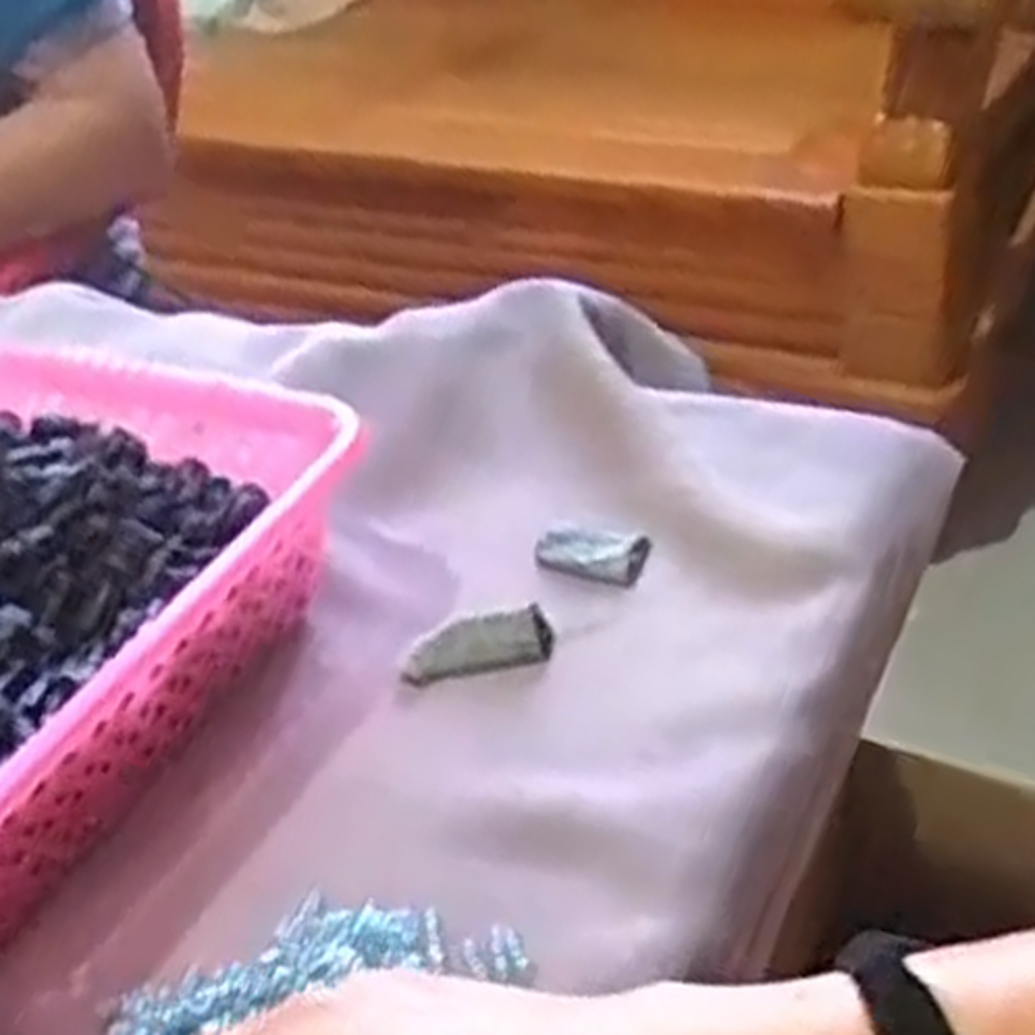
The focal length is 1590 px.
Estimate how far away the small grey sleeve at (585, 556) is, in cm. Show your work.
Edge pixels: (534, 548), (646, 563)
Actual span: about 4.5 cm
Span in pixels = sqrt((646 - 534)^2 + (563 - 548)^2) = 113 px
Depth = focal length * actual span / span in pixels = 1590 * 4.5 / 113 = 63.3 cm
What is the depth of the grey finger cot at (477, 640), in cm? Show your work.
Edge pixels: (402, 664), (555, 634)
Actual span: about 5.9 cm
Span in pixels = sqrt((555 - 402)^2 + (664 - 634)^2) = 156 px
Depth = focal length * actual span / span in pixels = 1590 * 5.9 / 156 = 60.1 cm
